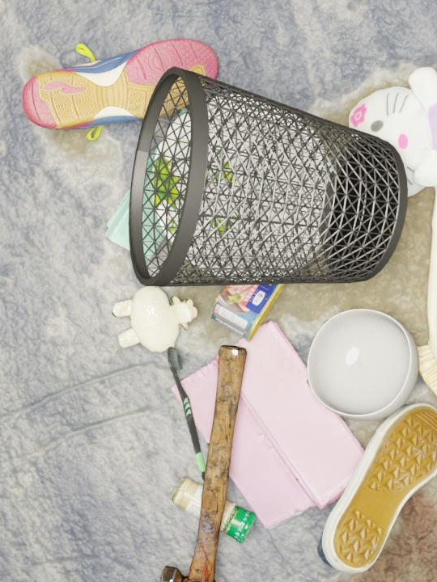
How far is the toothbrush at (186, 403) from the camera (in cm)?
95.4
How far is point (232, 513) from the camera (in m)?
0.94
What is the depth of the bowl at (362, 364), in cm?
89.2
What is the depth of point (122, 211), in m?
0.90
